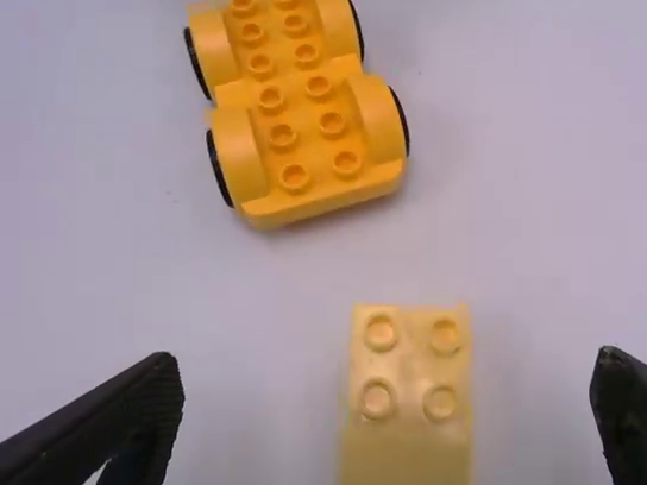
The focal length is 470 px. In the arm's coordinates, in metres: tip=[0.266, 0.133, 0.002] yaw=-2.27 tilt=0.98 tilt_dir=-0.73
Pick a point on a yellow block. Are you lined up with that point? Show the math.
Yellow block: at (408, 439)
Where the gripper would land if it went straight down: (382, 390)
Offset right in the image ≈ 0.006 m
Offset up in the image ≈ -0.010 m
Image right, in the arm's axes = (cos(yaw), sin(yaw)) = (cos(-2.27), sin(-2.27)) = (-0.644, -0.765)
Image up, in the arm's axes = (-sin(yaw), cos(yaw)) = (0.765, -0.644)
Move = offset right × image right + offset up × image up = 0.006 × (-0.644, -0.765) + (-0.010) × (0.765, -0.644) = (-0.012, 0.002) m
New position = tip + move = (0.266, 0.133) + (-0.012, 0.002) = (0.254, 0.135) m
Distance to move = √((-0.012)² + 0.002²) = 0.012 m
Lined up (within 0.02 m)? 0.012 < 0.02, so yes
